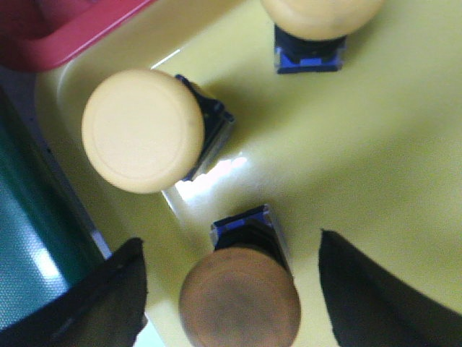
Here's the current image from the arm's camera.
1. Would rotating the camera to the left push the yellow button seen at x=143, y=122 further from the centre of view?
no
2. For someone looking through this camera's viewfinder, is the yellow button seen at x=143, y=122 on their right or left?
left
